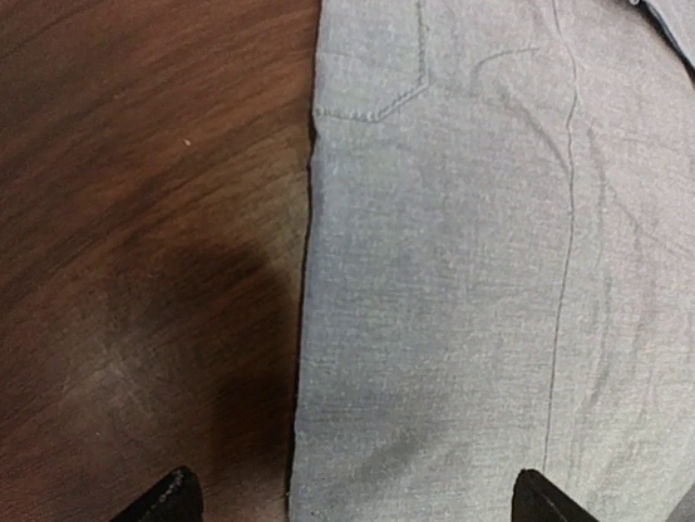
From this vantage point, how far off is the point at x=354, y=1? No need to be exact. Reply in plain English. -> It's about 12 cm away.
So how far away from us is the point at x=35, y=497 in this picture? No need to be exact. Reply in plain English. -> The camera is 10 cm from the point at x=35, y=497.
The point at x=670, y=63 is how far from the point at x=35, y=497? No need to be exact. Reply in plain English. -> It comes to 31 cm.
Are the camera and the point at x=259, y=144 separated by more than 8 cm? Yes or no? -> Yes
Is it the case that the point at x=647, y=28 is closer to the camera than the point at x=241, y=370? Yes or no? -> No
